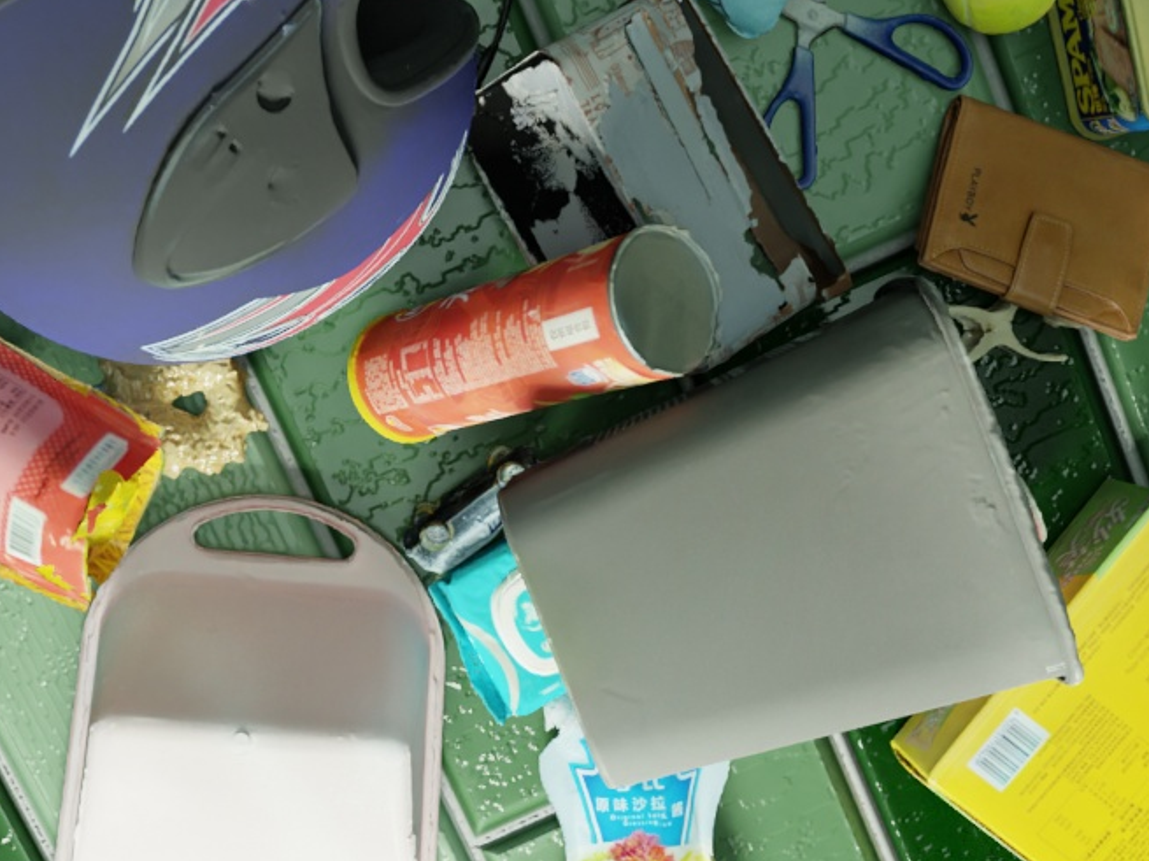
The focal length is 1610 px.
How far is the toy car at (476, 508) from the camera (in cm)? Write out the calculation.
Opposite edges: (408, 560), (532, 465)
Actual size across the line of sight ≈ 8.7 cm
Size in pixels = √((532 − 408)² + (560 − 465)²) = 156 px
Distance = focal length × actual size / size in pixels = 1610 × 8.7 / 156 = 89.8 cm
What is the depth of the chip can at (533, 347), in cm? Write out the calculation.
Opposite edges: (356, 409), (717, 281)
Actual size across the line of sight ≈ 18.8 cm
Size in pixels = √((717 − 356)² + (409 − 281)²) = 383 px
Distance = focal length × actual size / size in pixels = 1610 × 18.8 / 383 = 79.0 cm
